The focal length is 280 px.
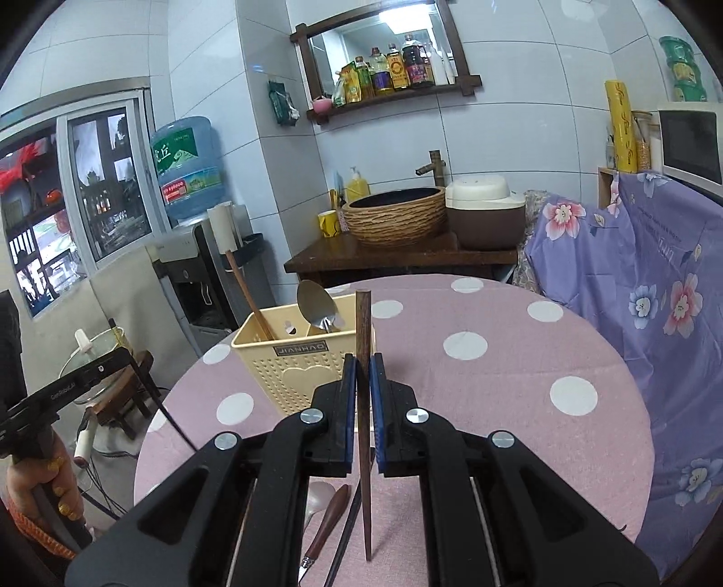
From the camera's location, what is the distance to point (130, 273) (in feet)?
2.690

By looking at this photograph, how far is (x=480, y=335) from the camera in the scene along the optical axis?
418 mm

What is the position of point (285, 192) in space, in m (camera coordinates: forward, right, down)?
(1.006, -0.298, -0.385)

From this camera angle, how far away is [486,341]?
40.1 centimetres

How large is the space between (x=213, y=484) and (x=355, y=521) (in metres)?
0.243

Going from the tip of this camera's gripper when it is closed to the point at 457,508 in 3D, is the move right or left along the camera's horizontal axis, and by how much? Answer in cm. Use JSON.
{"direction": "right", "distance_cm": 1.8}

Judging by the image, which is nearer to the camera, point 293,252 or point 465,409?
point 465,409

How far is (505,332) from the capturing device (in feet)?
1.340

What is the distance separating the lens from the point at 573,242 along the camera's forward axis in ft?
1.862

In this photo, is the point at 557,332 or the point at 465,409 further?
the point at 557,332

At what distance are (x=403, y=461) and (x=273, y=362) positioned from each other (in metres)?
0.224

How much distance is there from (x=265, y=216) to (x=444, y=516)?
3.576 feet

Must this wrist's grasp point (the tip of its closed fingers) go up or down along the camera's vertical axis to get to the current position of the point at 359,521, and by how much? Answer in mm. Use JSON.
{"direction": "down", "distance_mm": 188}

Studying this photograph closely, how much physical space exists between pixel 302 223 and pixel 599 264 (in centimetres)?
107.3

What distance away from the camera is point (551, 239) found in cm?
61.7

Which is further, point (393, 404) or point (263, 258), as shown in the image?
point (263, 258)

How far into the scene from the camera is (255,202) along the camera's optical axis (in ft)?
3.230

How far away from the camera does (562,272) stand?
59.3 cm

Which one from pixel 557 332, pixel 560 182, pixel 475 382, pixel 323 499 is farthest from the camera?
pixel 560 182

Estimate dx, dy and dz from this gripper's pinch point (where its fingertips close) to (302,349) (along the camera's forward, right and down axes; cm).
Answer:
(11.9, -5.7, 1.7)

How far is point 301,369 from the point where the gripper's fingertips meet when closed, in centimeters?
15.1

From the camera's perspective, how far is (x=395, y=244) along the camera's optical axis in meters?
0.869

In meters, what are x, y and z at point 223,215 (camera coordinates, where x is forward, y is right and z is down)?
(0.804, -0.455, -0.248)

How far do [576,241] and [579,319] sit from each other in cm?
31.8

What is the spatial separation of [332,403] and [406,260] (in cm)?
75.6

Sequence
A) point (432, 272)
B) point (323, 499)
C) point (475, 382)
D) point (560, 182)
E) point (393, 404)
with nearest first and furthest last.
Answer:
1. point (393, 404)
2. point (323, 499)
3. point (475, 382)
4. point (432, 272)
5. point (560, 182)

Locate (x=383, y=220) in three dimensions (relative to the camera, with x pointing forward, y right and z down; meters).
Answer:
(0.819, 0.063, -0.214)
